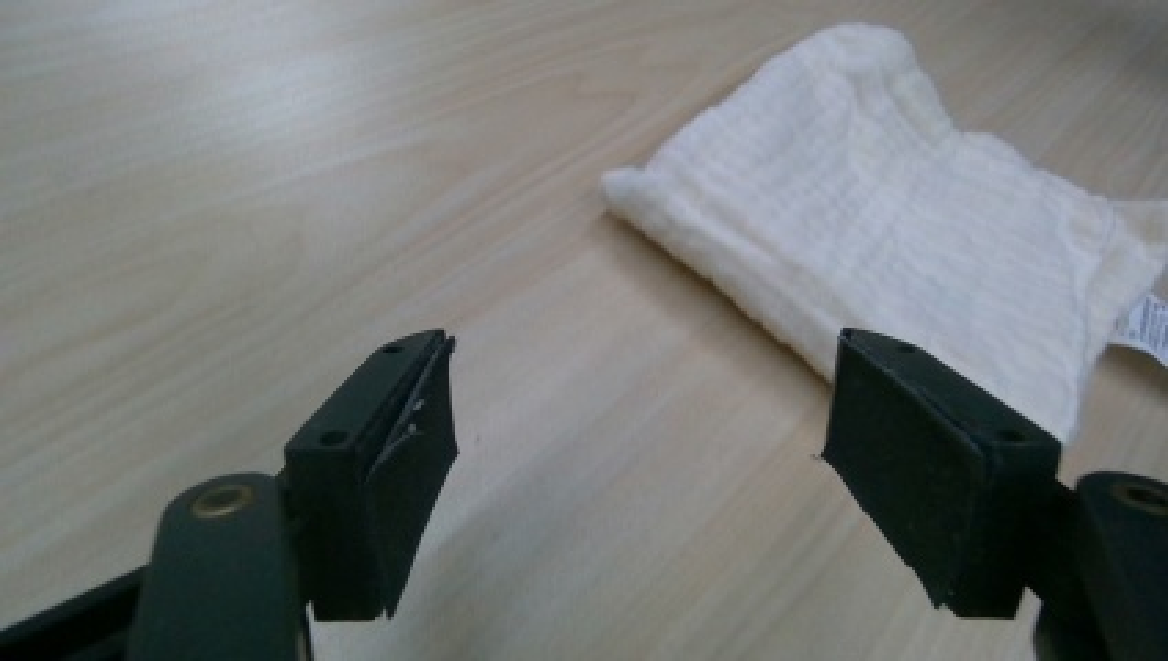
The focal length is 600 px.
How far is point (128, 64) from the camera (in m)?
0.200
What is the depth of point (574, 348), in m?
0.168
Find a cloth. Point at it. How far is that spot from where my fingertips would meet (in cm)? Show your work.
Where the fingertips would meet: at (638, 365), depth ≈ 11.2 cm
Cloth: at (866, 218), depth ≈ 19.1 cm
Forward = object depth - fingertip depth = 19.1 - 11.2 = 7.9 cm
Right of the fingertips ≈ 8.1 cm
Down from the fingertips ≈ -4.2 cm
Straight-line distance = sqrt(forward^2 + right^2 + down^2) = sqrt(7.9^2 + 8.1^2 + (-4.2)^2) = 12.1 cm
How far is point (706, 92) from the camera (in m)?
0.245
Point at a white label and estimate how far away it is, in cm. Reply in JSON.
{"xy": [1141, 329], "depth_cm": 20.0}
